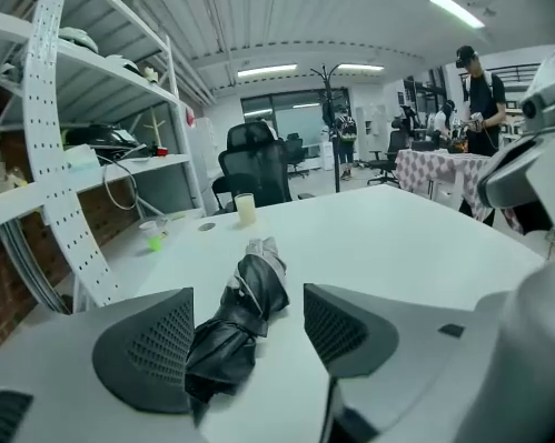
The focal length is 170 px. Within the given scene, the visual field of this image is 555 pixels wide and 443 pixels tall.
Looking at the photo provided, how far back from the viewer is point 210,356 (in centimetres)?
12.6

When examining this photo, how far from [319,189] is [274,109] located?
8.932ft

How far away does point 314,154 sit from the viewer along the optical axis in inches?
189.27

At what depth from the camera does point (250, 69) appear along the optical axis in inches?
94.29

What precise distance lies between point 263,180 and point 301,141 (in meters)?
3.766

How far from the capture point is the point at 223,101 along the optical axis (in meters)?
3.723

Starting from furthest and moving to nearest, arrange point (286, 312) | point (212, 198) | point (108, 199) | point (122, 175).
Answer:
point (212, 198) → point (108, 199) → point (122, 175) → point (286, 312)

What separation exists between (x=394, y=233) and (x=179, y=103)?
1.365 metres

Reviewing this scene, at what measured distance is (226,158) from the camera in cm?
111.7

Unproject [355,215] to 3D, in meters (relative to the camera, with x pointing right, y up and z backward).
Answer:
(0.212, 0.013, -0.449)

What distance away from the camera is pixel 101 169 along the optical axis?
0.327 meters

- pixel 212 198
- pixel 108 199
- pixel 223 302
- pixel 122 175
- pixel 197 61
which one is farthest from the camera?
pixel 197 61

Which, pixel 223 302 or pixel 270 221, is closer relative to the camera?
pixel 223 302

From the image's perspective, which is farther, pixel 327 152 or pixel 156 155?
pixel 327 152

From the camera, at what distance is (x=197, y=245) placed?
1.320 ft

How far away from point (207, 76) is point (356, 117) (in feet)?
14.246

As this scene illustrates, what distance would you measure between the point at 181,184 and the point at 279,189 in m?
0.779

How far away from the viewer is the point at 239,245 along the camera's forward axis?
38.7 centimetres

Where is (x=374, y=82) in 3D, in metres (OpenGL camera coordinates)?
(3.191, 4.163, -3.980)

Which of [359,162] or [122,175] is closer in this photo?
[122,175]

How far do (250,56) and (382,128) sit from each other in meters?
4.089

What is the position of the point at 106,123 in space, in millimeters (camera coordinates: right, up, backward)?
(-1246, 717, -729)

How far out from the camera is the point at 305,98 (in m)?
4.085
